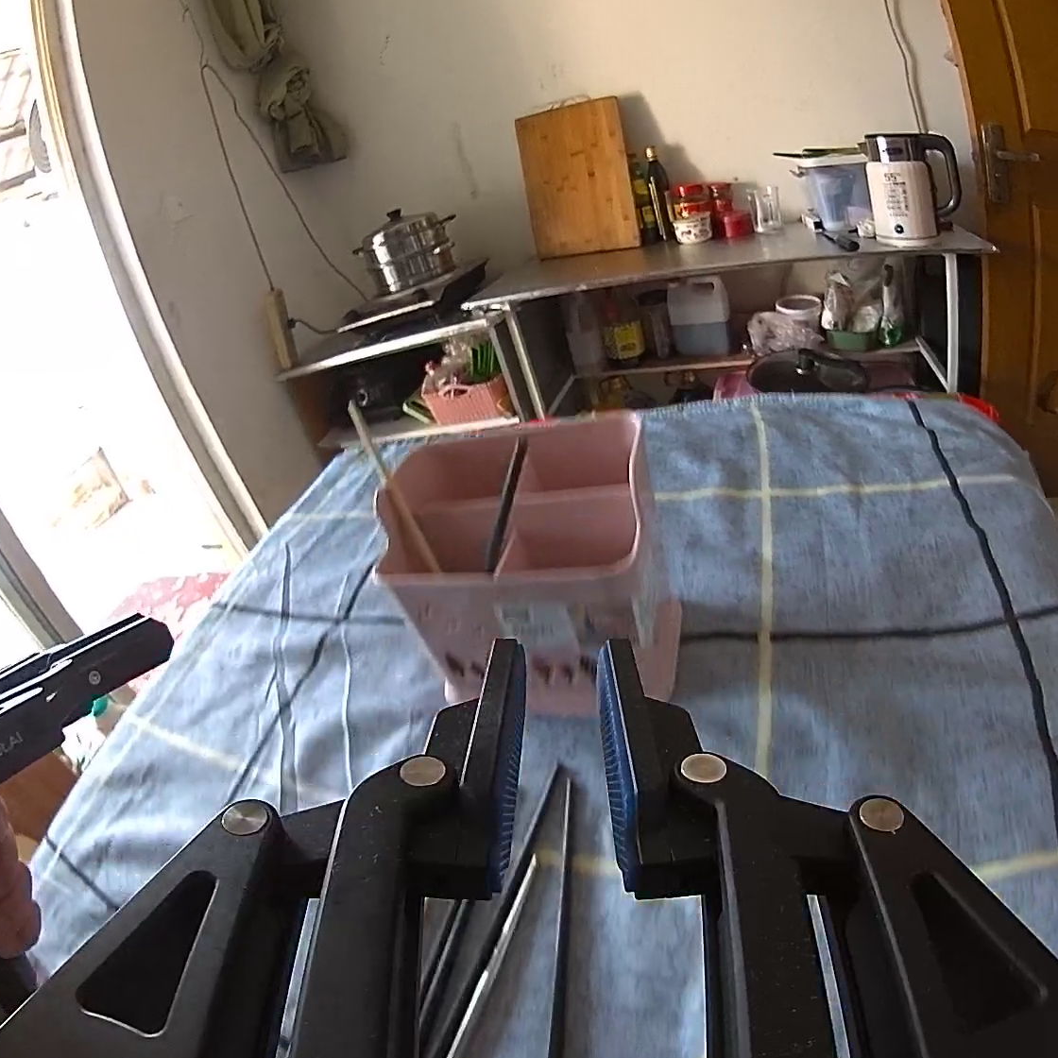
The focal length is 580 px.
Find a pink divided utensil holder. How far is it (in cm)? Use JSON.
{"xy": [578, 579], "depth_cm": 26.7}
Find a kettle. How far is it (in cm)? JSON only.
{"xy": [903, 196], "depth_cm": 87.0}
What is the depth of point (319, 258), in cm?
163.2
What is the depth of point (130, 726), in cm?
40.3
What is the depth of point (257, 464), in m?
1.496
